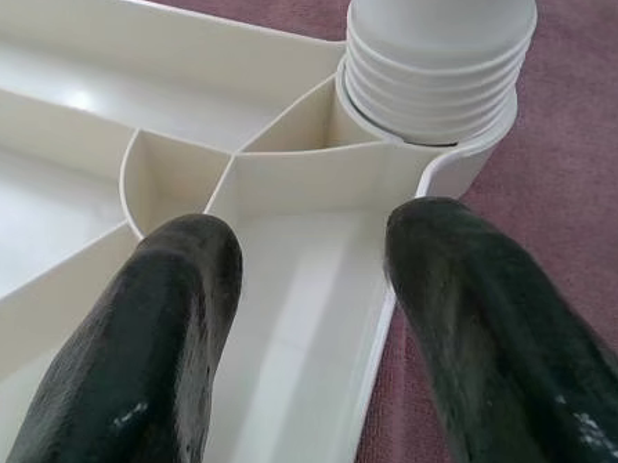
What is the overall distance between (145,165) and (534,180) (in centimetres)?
15.5

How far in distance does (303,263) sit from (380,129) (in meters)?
0.05

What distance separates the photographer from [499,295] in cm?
6.8

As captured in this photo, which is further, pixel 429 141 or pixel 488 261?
pixel 429 141

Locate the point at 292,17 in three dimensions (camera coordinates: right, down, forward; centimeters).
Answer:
(-0.9, -11.3, 28.8)

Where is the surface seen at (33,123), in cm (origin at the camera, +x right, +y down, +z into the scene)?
(-10.8, -4.2, 20.8)

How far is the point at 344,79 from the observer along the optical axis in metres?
0.19

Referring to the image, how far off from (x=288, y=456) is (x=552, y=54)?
22.7 centimetres

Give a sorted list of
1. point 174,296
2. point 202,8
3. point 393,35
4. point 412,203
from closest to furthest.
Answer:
point 174,296
point 412,203
point 393,35
point 202,8

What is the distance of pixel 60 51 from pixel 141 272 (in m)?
0.23

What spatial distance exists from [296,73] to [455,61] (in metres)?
0.09

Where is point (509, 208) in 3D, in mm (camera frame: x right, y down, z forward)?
(79, -10, 227)

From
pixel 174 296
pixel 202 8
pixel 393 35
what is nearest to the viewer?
pixel 174 296

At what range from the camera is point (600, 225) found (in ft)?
0.73

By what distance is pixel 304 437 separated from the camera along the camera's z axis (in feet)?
0.55

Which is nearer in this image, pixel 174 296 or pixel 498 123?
pixel 174 296

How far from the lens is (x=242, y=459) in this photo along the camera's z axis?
16.5cm

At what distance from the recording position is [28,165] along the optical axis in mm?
219

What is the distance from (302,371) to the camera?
0.584ft

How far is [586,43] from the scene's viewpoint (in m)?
0.28

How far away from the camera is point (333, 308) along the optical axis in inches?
7.44

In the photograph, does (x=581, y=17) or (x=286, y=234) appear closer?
(x=286, y=234)

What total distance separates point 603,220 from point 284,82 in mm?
137
